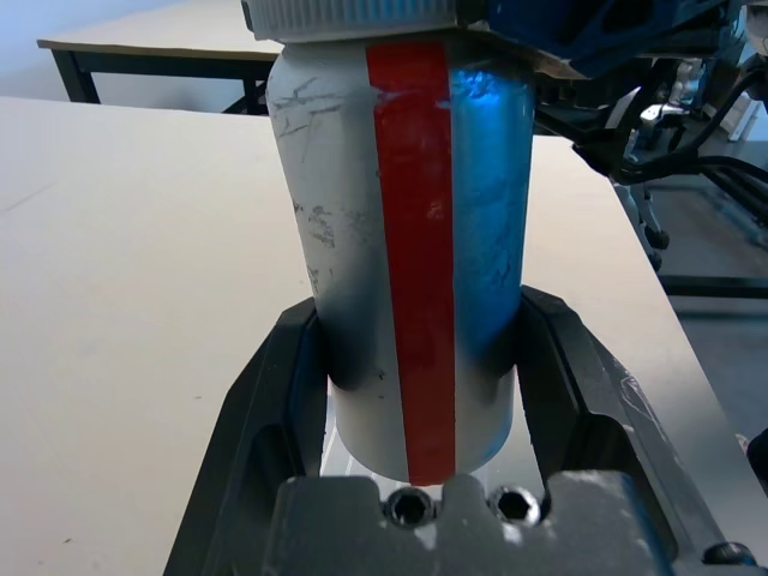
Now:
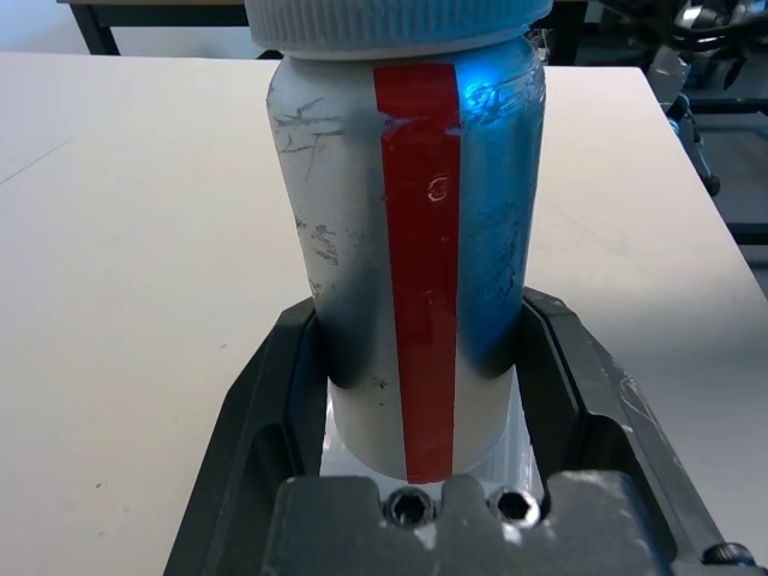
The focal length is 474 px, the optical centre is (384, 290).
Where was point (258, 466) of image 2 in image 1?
on the gripper
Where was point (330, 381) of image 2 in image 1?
on the gripper
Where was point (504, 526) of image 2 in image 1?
on the gripper
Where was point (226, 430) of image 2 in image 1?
on the gripper
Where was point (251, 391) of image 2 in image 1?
on the gripper
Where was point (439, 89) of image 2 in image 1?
moved
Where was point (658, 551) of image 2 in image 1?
on the gripper
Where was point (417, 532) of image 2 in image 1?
on the gripper
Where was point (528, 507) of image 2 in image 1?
on the gripper
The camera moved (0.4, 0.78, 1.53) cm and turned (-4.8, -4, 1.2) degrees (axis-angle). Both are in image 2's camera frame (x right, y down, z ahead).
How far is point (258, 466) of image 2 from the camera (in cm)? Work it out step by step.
In image 1: it moves with the camera, so can't triangulate
Depth ≈ 7.5 cm
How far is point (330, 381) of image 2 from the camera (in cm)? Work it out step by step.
In image 1: it moves with the camera, so can't triangulate
Depth ≈ 11.8 cm
